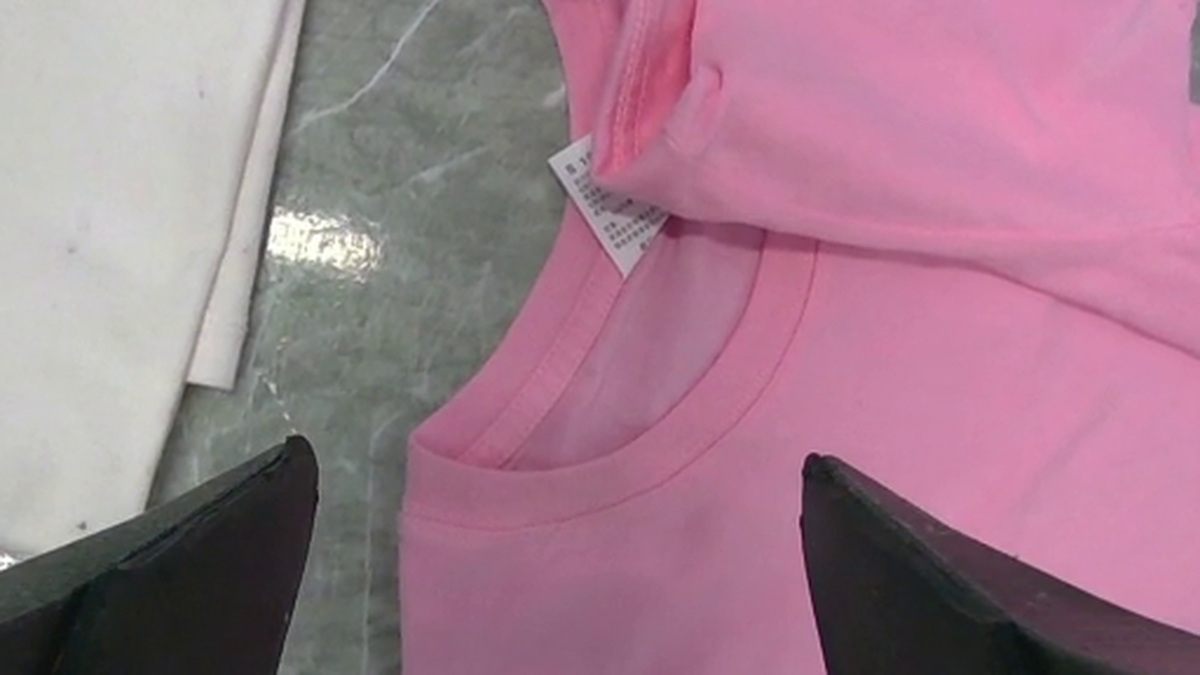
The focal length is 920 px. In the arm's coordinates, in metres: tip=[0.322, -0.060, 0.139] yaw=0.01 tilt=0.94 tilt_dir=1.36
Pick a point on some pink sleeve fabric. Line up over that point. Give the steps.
Pink sleeve fabric: at (941, 45)
Spot straight below the gripper: (450, 433)
Offset right in the image ~ 0.163 m
Offset up in the image ~ 0.132 m
Image right, in the arm's axes = (cos(yaw), sin(yaw)) = (cos(0.01), sin(0.01)) = (1.000, 0.010)
Image up, in the arm's axes = (-sin(yaw), cos(yaw)) = (-0.010, 1.000)
Move = offset right * image right + offset up * image up = 0.163 * (1.000, 0.010) + 0.132 * (-0.010, 1.000) = (0.162, 0.134) m
New position = tip + move = (0.322, -0.060) + (0.162, 0.134) = (0.484, 0.074) m
Length of the move = sqrt(0.162**2 + 0.134**2) = 0.210 m
Lined up already (within 0.02 m)? 0.210 >= 0.02, so no
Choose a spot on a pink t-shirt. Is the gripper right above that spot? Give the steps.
Pink t-shirt: at (966, 261)
Spot straight below the gripper: (450, 433)
Offset right in the image ~ 0.172 m
Offset up in the image ~ 0.058 m
Image right, in the arm's axes = (cos(yaw), sin(yaw)) = (cos(0.01), sin(0.01)) = (1.000, 0.010)
Image up, in the arm's axes = (-sin(yaw), cos(yaw)) = (-0.010, 1.000)
Move = offset right * image right + offset up * image up = 0.172 * (1.000, 0.010) + 0.058 * (-0.010, 1.000) = (0.171, 0.060) m
New position = tip + move = (0.322, -0.060) + (0.171, 0.060) = (0.493, 0.000) m
Length of the move = sqrt(0.171**2 + 0.060**2) = 0.181 m
Lined up (within 0.02 m)? 0.181 >= 0.02, so no
